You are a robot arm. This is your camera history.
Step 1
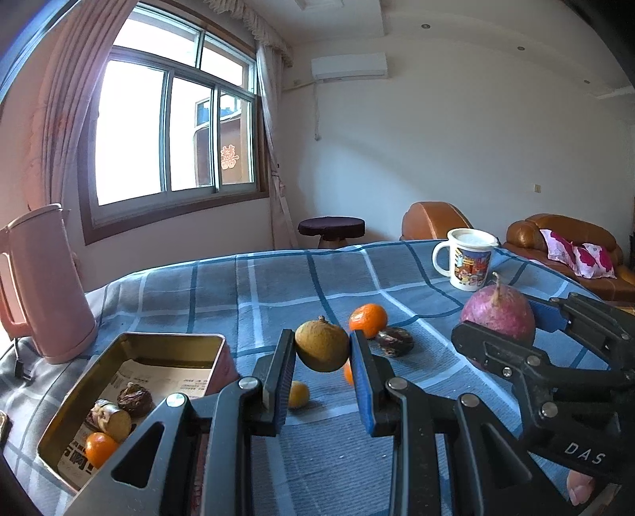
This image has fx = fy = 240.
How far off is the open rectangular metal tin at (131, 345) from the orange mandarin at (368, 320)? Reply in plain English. I'd say 28.9 centimeters.
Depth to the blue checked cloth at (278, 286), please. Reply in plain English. Maybe 39.3 centimeters.
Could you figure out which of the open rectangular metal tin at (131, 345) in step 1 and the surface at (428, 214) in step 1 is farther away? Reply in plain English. The surface at (428, 214) in step 1, by depth.
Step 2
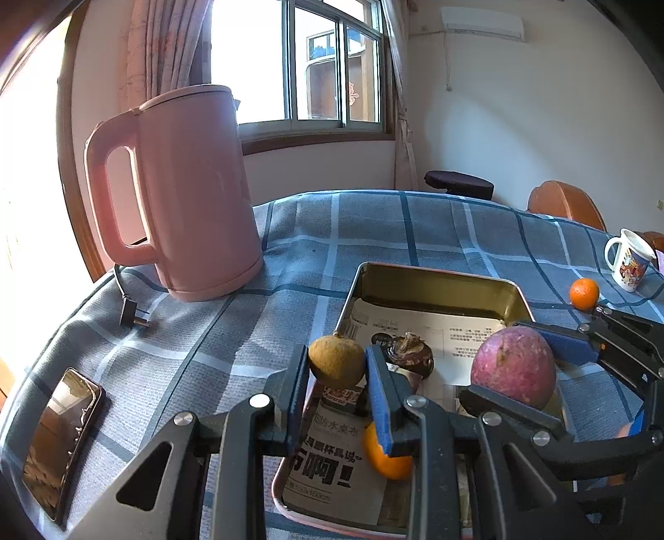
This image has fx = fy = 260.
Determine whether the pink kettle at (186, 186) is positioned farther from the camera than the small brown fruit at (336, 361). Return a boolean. true
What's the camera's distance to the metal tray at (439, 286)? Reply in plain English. Maybe 21.7 centimeters.
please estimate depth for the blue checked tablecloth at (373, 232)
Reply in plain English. Depth: 33.8 centimeters.
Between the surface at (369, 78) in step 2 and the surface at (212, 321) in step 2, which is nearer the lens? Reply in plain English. The surface at (212, 321) in step 2, by the look of it.
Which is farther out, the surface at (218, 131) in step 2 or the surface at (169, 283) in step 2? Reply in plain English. Probably the surface at (169, 283) in step 2.
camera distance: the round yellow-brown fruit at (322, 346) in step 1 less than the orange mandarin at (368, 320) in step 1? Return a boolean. true
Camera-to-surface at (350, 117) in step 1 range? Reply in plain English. Somewhere near 216.1 centimeters.
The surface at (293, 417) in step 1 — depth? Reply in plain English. 18.1 centimeters or so.
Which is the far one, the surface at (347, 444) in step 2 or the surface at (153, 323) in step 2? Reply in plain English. That's the surface at (153, 323) in step 2.
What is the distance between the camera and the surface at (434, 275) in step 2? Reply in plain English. About 21.2 centimeters.
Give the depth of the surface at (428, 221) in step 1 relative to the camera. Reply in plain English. Roughly 129.5 centimeters from the viewpoint.
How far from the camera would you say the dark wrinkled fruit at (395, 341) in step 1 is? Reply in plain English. The dark wrinkled fruit at (395, 341) in step 1 sits about 24.3 centimeters away.
